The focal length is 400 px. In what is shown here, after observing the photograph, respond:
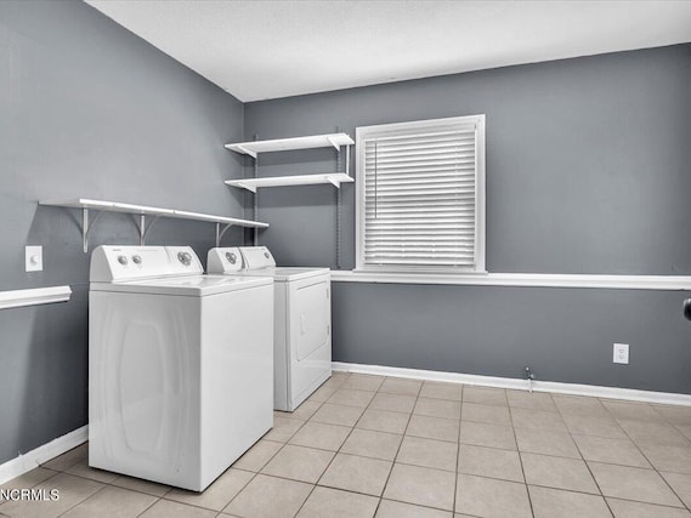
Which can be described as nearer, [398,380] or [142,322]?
[142,322]

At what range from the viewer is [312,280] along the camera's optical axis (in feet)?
9.11

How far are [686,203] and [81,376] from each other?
3717 mm

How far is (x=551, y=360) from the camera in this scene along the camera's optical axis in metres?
2.81

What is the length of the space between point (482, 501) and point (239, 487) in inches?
39.9

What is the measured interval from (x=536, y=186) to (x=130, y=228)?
8.79 feet

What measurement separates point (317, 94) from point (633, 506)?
3.22 metres

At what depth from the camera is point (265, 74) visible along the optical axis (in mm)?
2953

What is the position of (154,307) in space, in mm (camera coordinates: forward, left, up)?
(1701, 824, -210)

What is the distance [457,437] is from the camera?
2155 millimetres

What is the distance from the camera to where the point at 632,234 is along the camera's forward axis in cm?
264

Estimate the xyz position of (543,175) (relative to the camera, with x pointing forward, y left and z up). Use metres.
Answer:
(2.79, -1.38, 0.58)

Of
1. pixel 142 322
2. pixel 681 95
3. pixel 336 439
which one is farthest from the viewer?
pixel 681 95

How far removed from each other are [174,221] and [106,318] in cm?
104

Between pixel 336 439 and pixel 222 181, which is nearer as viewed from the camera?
pixel 336 439

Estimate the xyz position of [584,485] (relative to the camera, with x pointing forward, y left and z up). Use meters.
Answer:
(1.74, -1.03, -0.98)

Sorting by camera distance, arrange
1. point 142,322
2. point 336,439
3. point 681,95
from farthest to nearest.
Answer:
point 681,95, point 336,439, point 142,322

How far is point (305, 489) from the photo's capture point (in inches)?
66.5

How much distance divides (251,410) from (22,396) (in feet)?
3.40

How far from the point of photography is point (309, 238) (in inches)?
131

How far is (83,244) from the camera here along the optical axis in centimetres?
206

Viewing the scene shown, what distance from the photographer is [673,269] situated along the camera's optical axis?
2.59 metres

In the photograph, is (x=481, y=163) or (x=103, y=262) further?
(x=481, y=163)
